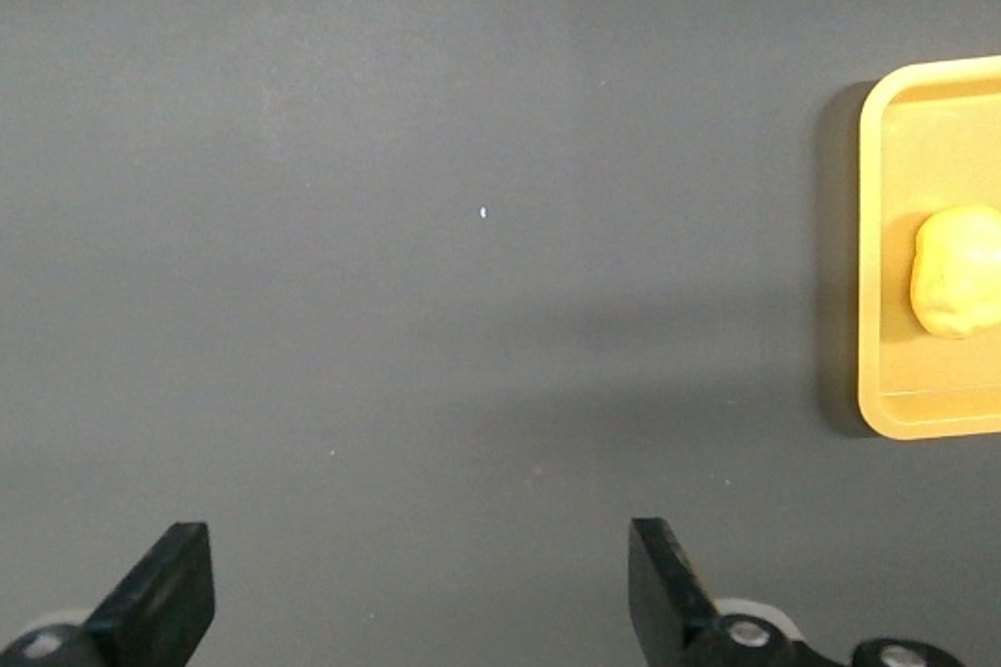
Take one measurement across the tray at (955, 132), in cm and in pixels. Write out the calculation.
Real span ~ 26.5 cm
Edges: (955, 61), (955, 435)
Span in the image = 435 - 61 = 374 px
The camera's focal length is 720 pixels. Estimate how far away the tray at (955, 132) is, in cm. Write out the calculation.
Depth = focal length * real span / span in the image = 720 * 26.5 / 374 = 51.0 cm
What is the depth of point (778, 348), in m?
0.54
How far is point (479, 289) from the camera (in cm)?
53.1
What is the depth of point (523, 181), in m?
0.52
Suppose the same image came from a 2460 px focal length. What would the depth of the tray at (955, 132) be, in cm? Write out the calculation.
Depth = focal length * real span / span in the image = 2460 * 26.5 / 374 = 174.3 cm
